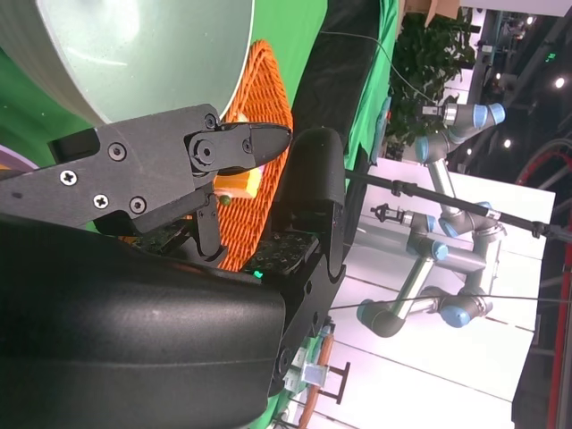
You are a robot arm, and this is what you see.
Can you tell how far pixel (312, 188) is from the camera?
approximately 15.5 centimetres
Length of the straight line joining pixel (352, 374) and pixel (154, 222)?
approximately 193.9 centimetres
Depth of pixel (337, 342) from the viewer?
approximately 186.1 centimetres
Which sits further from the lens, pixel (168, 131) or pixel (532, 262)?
pixel (532, 262)
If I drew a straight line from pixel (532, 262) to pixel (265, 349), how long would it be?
approximately 201.2 centimetres
